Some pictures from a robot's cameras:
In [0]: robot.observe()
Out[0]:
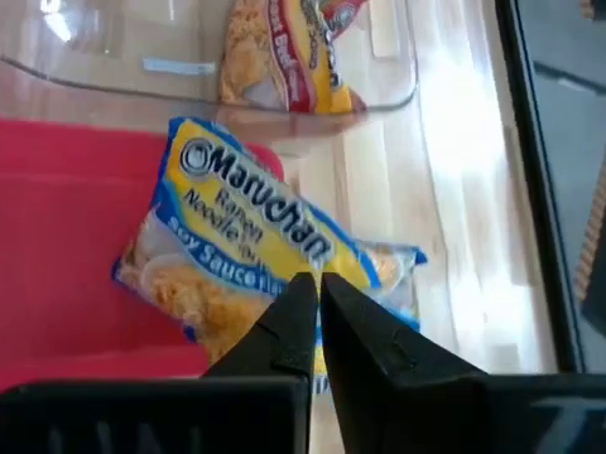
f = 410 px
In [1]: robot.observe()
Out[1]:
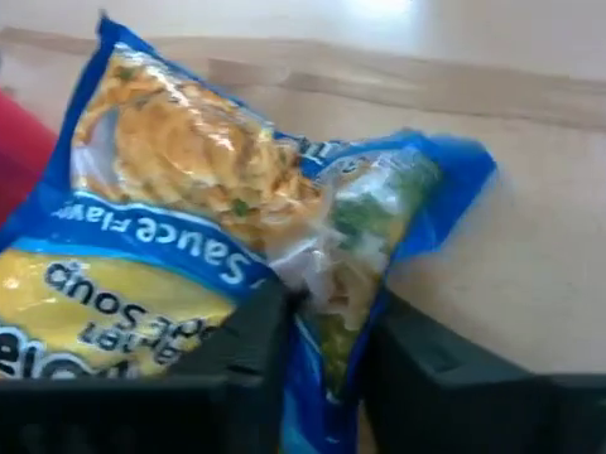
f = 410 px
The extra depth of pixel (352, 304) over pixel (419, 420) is 2.2 centimeters.
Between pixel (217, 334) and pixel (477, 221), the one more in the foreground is pixel (217, 334).
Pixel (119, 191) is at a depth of 11.0 centimeters.
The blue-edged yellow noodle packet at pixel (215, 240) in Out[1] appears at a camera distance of 10.2 centimeters.
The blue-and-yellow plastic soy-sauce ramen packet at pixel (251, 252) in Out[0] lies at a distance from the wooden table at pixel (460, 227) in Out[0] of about 29.3 centimeters.
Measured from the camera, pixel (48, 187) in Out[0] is 23.8 centimeters away.
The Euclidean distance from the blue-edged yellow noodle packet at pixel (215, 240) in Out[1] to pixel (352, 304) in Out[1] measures 3.8 centimeters.
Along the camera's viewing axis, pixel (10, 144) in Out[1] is 15.5 centimeters out.
